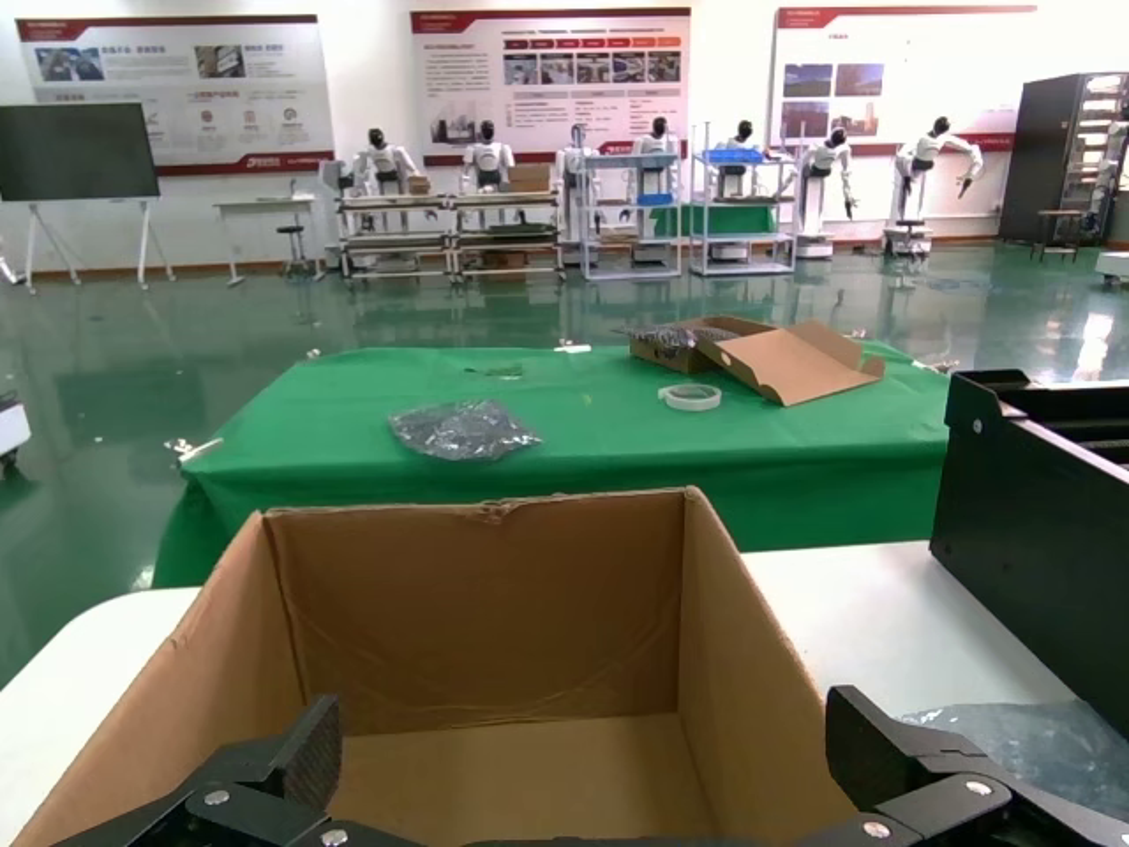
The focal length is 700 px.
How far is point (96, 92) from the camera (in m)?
6.258
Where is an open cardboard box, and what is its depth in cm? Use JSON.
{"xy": [768, 352], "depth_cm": 117.1}
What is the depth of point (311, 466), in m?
0.870
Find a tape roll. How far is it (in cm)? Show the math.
Location: (688, 397)
Edge pixels: (658, 397), (720, 397)
Apparent size = 720 - 658 = 62 px
Real size ≈ 9.4 cm
Depth = focal length · real size / apparent size = 700 · 9.4 / 62 = 106.1 cm
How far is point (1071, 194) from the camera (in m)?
6.465
